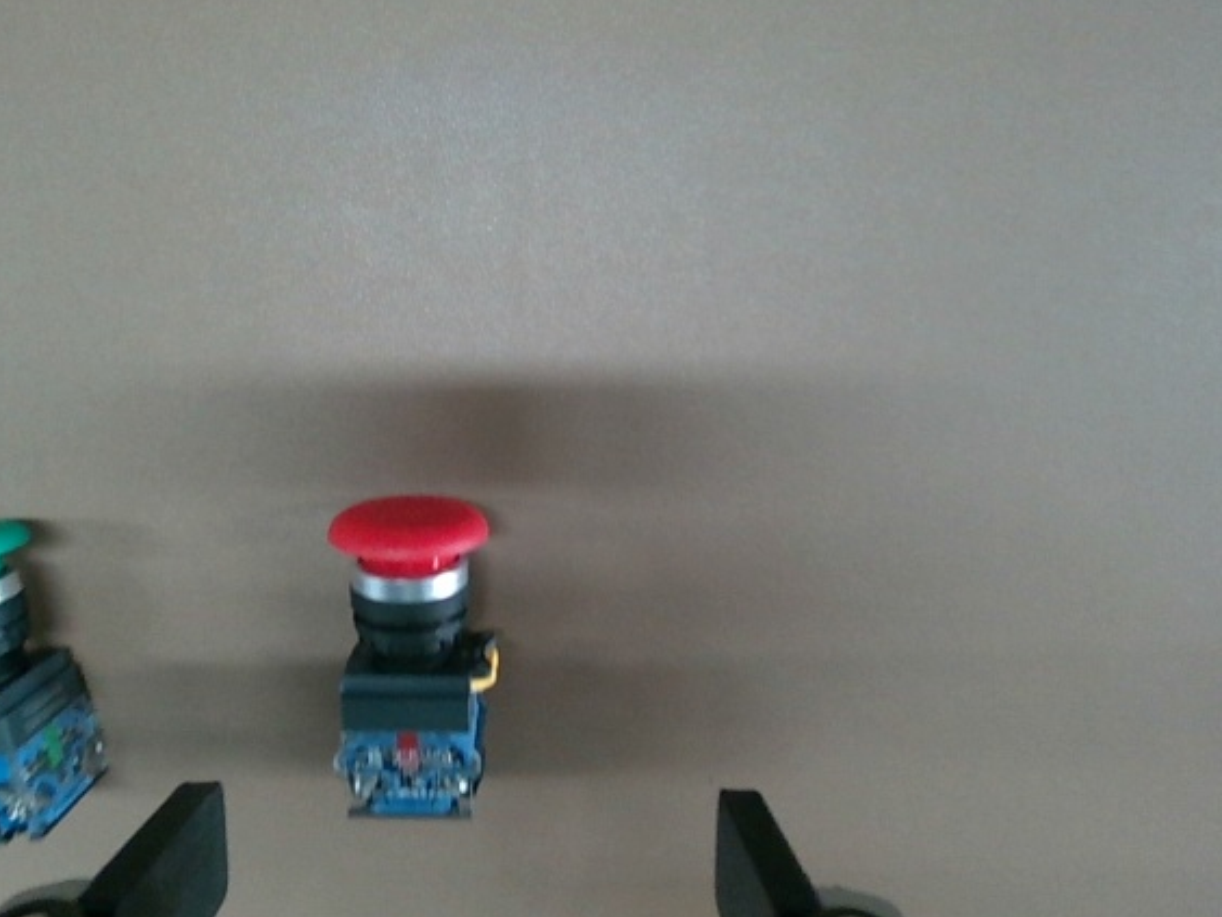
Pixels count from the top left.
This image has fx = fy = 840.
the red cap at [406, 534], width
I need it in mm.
38 mm wide.
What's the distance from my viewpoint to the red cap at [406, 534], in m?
It's about 0.202 m away.
